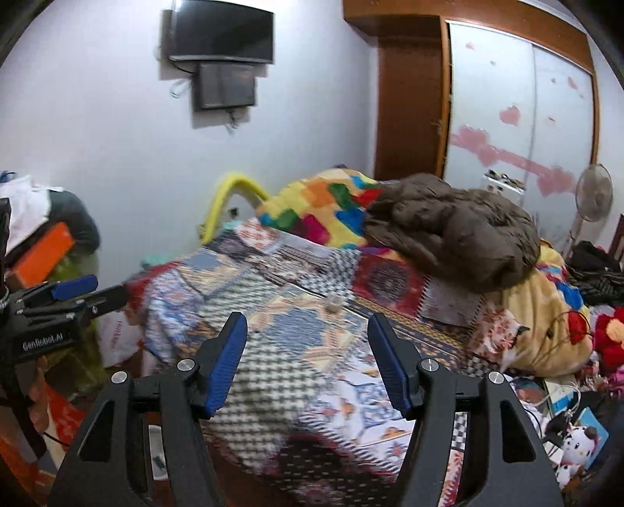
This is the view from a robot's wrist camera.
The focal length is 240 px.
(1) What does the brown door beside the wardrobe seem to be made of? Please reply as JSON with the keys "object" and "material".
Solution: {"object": "brown door", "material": "wood"}
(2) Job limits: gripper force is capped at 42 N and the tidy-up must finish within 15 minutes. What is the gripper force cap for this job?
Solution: The gripper force is capped at 42 N.
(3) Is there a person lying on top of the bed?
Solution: No, nobody is there.
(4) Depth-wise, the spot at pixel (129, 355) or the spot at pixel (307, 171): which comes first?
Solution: The spot at pixel (129, 355)
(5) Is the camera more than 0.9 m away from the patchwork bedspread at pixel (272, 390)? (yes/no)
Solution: No
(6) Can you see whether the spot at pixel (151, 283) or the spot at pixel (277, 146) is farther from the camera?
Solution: The spot at pixel (277, 146)
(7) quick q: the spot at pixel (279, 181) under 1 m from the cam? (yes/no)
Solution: No
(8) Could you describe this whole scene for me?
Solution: This is a cluttered bedroom with a bed covered in a colourful patchwork spread, with a puffy dark brown cover and bright bedding heaped at the far side. A screen is mounted on the pale wall, and a wardrobe with pink hearts on its white doors stands at the back right near a fan. Black gripper jaws with blue pads reach in from the bottom, and assorted belongings are piled on both sides.
